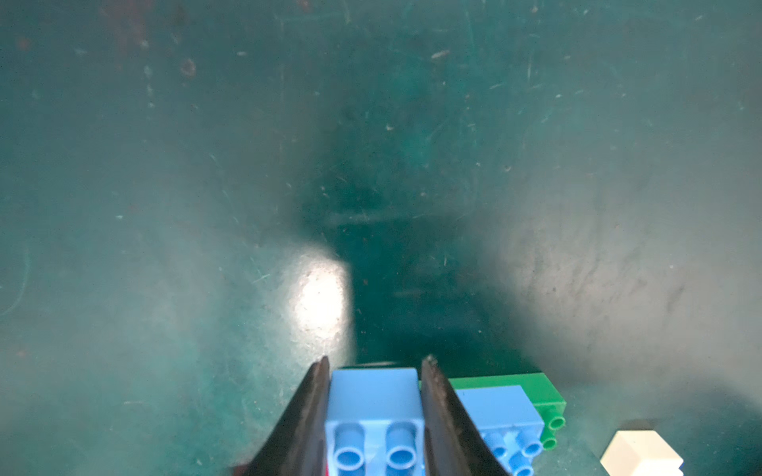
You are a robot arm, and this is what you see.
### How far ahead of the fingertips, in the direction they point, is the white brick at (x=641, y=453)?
3.3 cm

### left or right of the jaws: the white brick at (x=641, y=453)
right

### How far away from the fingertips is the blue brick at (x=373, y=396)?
0.7 cm

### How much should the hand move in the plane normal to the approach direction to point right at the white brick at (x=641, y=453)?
right: 17.6 cm, down: 11.6 cm

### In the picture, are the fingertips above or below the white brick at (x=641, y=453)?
above

